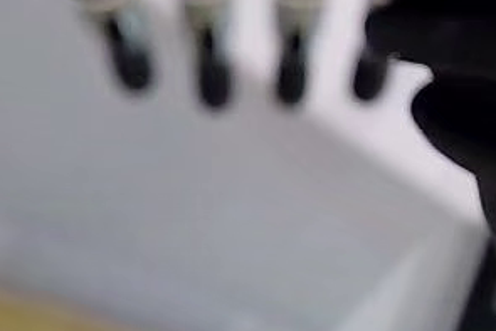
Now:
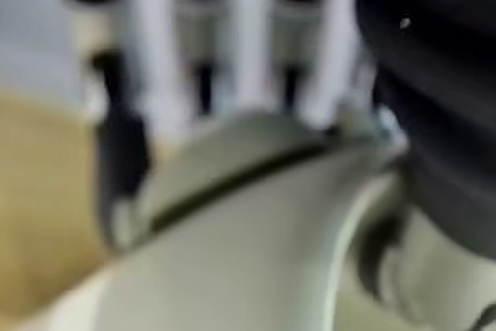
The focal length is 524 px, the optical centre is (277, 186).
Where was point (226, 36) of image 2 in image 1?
moved
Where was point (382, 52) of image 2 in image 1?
on the gripper
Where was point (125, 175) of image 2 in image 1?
moved
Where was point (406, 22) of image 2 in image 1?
on the gripper
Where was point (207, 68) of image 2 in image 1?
on the gripper
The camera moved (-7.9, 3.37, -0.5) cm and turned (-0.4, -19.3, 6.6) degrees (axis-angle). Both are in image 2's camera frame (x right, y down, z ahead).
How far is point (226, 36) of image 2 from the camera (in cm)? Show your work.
In image 1: it moved, so can't triangulate
Depth by eye ≈ 13.1 cm
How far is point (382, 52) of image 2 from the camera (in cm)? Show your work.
In image 1: it moves with the camera, so can't triangulate
Depth by eye ≈ 7.9 cm
